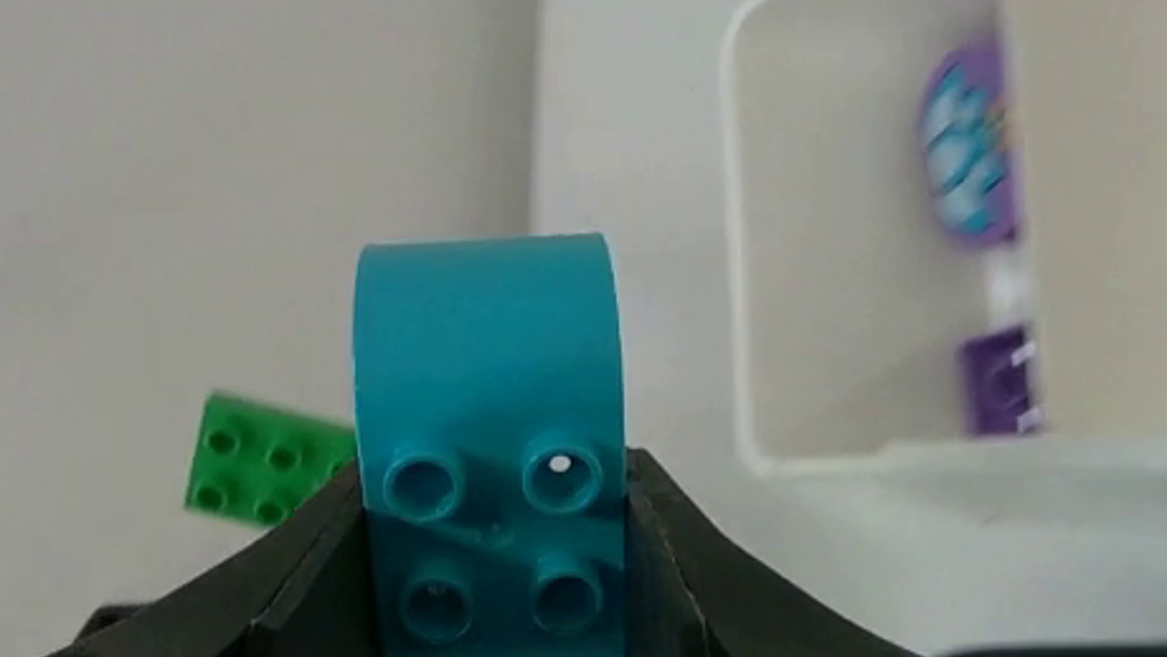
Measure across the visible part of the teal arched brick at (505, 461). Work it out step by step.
Real size ≈ 3.2 cm
Edge pixels: (362, 470), (625, 454)
Size in pixels = √((625 - 362)² + (470 - 454)²) = 263 px
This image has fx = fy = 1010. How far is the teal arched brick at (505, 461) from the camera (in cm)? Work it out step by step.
Distance from the camera = focal length · real size / size in pixels = 1010 · 3.2 / 263 = 12.3 cm
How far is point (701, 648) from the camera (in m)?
0.077
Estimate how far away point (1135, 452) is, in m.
0.173
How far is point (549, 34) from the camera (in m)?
0.728
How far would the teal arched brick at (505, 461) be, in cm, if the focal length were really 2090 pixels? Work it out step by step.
Distance from the camera = focal length · real size / size in pixels = 2090 · 3.2 / 263 = 25.4 cm
